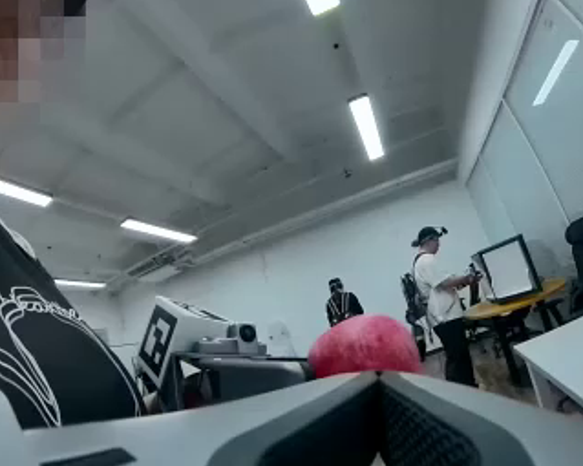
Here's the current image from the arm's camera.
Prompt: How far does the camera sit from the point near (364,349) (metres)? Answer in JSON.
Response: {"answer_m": 0.14}

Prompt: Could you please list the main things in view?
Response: People, a fuzzy object, a table, a dark-framed panel, ceiling lights, gripper jaws

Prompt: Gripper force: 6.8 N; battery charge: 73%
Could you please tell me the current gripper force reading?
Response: The gripper force reading is 6.8 N.

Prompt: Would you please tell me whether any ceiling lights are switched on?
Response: Yes, several ceiling lights are switched on.

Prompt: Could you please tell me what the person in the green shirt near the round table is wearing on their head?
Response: The person near the table is wearing a dark cap, but their shirt is white rather than green.

